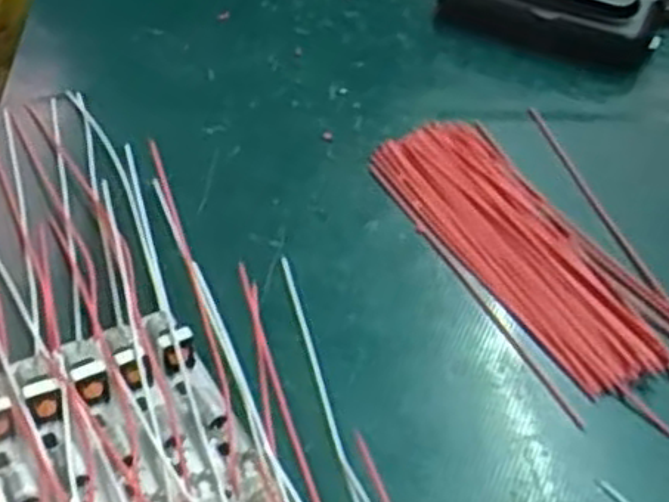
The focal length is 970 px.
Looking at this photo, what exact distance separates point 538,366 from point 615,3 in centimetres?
21.9

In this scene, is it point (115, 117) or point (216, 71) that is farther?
point (216, 71)

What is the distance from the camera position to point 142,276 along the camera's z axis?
34.7 cm

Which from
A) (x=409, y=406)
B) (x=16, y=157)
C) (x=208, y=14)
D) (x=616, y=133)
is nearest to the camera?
(x=409, y=406)

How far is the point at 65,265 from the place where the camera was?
1.129ft

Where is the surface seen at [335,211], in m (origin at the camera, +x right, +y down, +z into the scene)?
(0.001, -0.016, 0.389)

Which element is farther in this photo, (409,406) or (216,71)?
(216,71)

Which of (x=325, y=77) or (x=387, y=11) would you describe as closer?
(x=325, y=77)

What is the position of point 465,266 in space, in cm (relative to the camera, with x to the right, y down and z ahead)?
(5.0, 0.6, 37.1)

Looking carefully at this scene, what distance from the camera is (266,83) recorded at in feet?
1.470

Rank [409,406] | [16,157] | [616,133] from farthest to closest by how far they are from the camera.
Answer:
1. [616,133]
2. [16,157]
3. [409,406]

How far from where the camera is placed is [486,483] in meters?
0.304

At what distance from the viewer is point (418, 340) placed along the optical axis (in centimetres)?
34.3

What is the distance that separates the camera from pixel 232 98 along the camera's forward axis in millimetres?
439

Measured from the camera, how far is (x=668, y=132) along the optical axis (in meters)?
0.442

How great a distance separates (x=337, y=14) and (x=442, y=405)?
0.253m

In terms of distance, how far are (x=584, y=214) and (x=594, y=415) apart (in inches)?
3.69

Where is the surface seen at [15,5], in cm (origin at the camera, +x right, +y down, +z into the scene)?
(-48.2, -37.1, 143.6)

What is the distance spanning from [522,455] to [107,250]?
0.162m

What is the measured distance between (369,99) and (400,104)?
0.048 ft

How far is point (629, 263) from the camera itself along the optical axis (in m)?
0.375

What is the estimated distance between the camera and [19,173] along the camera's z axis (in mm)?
377

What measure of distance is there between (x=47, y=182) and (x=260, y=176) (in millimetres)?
85
